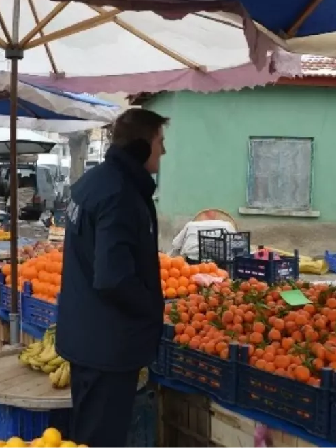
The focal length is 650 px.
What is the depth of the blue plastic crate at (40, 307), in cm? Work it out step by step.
Endpoints: (30, 283), (30, 325)
Actual span ≈ 31.6 cm
Apparent span = 325 - 283 = 42 px
Distance from the camera = focal length · actual span / apparent span = 650 · 31.6 / 42 = 489.0 cm
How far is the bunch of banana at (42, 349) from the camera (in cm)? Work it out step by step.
Endpoints: (19, 359), (56, 330)
Actual span ≈ 27.9 cm
Apparent span = √((56 - 19)² + (359 - 330)²) = 47 px
Distance from the camera = focal length · actual span / apparent span = 650 · 27.9 / 47 = 385.9 cm
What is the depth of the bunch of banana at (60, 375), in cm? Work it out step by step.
Endpoints: (63, 362), (63, 388)
Actual span ≈ 14.1 cm
Apparent span = 388 - 362 = 26 px
Distance from the camera = focal length · actual span / apparent span = 650 · 14.1 / 26 = 352.5 cm
